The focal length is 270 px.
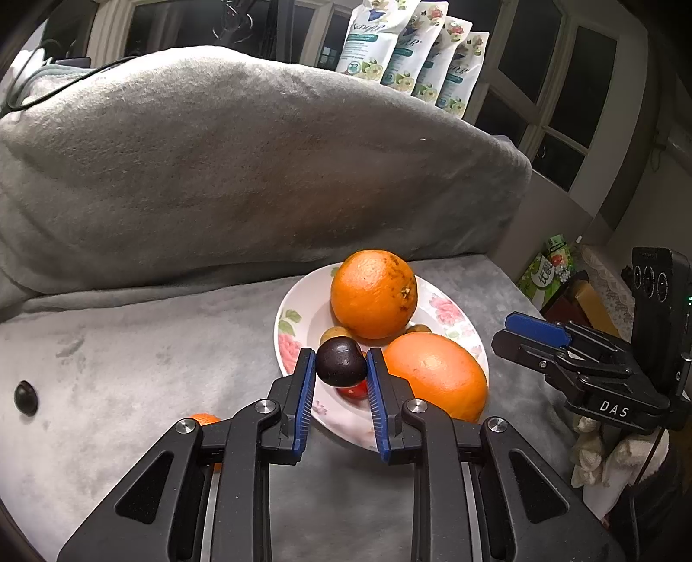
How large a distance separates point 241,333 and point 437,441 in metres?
0.174

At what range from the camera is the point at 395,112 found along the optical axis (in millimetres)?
186

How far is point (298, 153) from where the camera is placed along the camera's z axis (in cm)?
17.2

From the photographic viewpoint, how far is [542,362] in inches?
4.68

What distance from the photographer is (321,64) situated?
0.693 m

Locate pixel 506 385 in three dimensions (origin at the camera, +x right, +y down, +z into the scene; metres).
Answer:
(0.168, 0.100, 0.219)

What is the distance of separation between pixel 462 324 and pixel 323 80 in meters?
0.241

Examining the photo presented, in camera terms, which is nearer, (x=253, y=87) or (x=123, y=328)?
(x=253, y=87)

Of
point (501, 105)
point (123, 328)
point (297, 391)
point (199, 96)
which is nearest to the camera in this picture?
point (297, 391)

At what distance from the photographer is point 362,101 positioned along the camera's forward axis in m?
0.169

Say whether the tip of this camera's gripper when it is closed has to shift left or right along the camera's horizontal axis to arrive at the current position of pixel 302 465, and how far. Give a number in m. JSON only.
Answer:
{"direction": "left", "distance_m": 0.024}

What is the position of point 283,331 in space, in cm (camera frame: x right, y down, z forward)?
(-4.1, 3.1, 18.1)

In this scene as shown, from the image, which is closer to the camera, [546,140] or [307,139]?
[307,139]

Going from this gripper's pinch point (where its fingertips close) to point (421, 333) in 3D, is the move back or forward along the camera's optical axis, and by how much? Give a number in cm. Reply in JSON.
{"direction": "forward", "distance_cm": 2.9}

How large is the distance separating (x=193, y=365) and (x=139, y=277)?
0.097 m

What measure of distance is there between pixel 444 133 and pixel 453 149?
0.084 ft

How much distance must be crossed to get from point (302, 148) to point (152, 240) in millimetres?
134

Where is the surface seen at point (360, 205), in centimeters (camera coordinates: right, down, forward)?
(1.7, -7.6, 23.8)

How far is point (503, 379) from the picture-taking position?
226 millimetres

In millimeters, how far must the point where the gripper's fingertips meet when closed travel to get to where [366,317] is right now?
67

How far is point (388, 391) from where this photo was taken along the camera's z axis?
8.8cm

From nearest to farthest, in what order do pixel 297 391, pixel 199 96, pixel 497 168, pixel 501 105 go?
pixel 297 391 < pixel 199 96 < pixel 497 168 < pixel 501 105

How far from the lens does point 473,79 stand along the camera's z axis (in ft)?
1.083

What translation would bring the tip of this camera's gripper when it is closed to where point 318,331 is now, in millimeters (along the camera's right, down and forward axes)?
(-18, 0, 79)

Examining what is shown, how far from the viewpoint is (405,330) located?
0.779ft

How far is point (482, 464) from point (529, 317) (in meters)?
0.162

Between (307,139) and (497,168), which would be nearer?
(307,139)
